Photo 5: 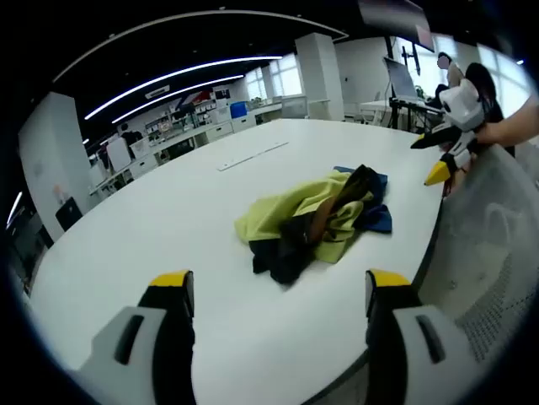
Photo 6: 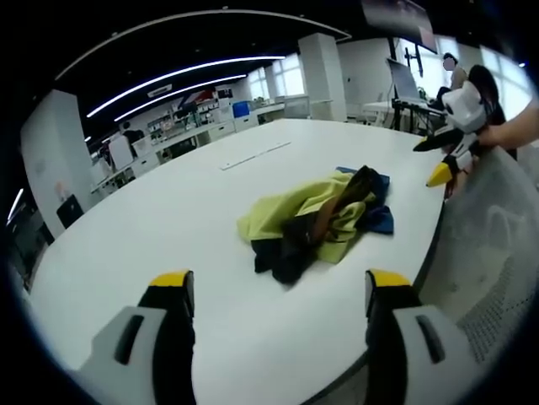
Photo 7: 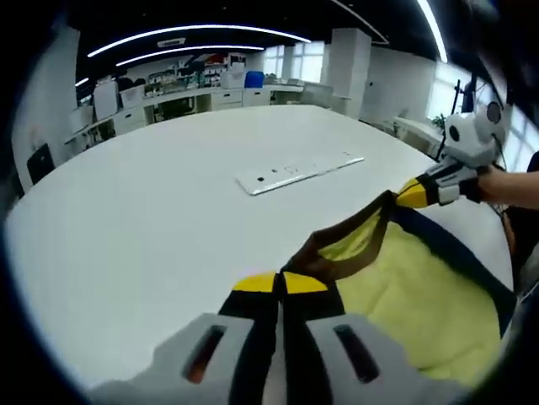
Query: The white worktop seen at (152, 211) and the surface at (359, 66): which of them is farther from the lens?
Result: surface at (359, 66)
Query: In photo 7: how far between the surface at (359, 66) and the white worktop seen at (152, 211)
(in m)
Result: 4.77
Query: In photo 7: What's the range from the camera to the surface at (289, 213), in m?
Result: 0.22
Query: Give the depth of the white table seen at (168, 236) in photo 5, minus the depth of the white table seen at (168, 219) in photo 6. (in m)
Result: -0.06
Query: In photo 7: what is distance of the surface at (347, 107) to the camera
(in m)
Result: 3.60
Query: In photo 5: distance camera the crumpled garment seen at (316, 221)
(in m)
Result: 0.21
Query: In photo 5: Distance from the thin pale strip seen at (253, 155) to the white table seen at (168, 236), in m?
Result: 0.42
